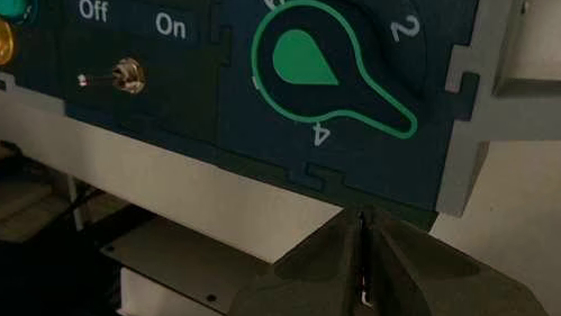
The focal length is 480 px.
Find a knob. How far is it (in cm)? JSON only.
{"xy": [323, 78], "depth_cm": 16.0}
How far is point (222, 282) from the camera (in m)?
0.517
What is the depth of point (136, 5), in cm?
21.1
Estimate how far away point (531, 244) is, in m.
0.260
